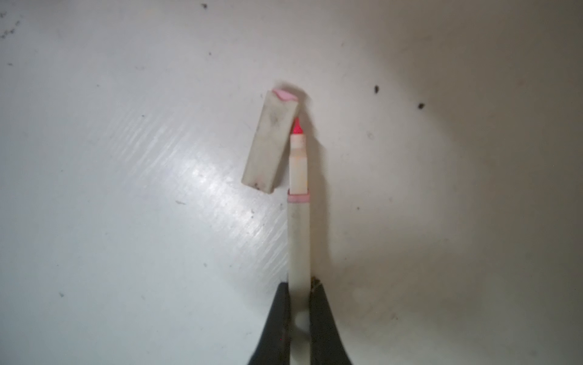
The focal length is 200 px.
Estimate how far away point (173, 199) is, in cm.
9.5
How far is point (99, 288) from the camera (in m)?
0.108
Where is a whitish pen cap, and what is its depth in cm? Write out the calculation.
Pixel: (271, 139)
Opposite edges: (257, 188), (285, 91)
Apparent span = sqrt((285 - 257)^2 + (188 - 91)^2) = 101 px
Actual span ≈ 3.9 cm
Distance = focal length * actual span / apparent span = 200 * 3.9 / 101 = 7.7 cm
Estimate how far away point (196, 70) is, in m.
0.085
